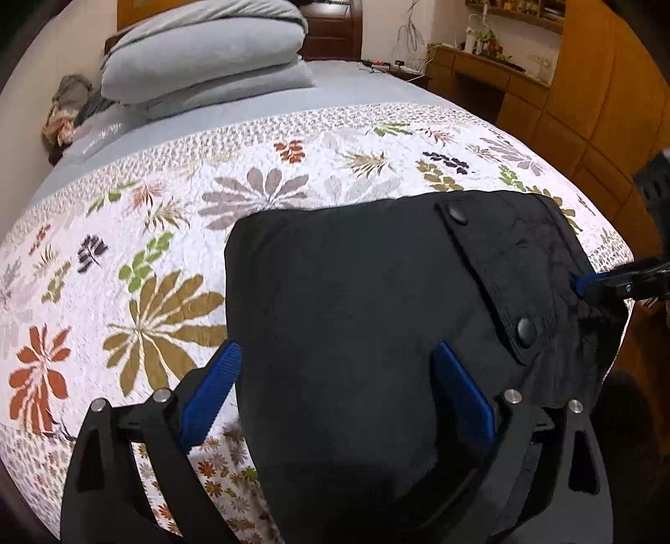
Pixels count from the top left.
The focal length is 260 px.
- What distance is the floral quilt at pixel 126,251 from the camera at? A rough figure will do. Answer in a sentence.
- The camera is separated from the floral quilt at pixel 126,251 by 10 inches.
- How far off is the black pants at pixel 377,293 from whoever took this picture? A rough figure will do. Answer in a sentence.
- The depth of the black pants at pixel 377,293 is 5 inches.
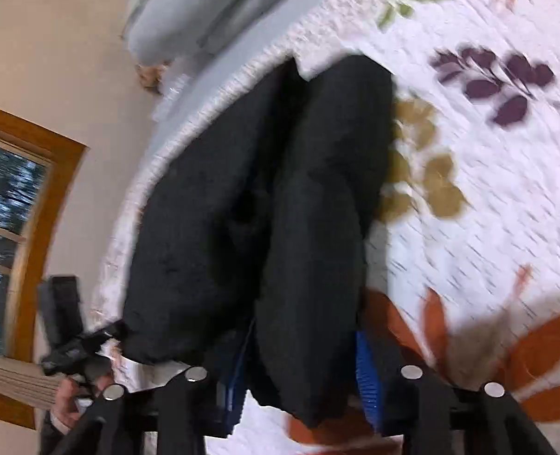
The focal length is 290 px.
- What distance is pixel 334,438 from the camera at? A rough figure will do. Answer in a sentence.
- The camera is separated from pixel 334,438 by 5 inches.
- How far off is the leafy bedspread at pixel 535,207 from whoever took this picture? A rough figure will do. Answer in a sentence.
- The depth of the leafy bedspread at pixel 535,207 is 3 inches.
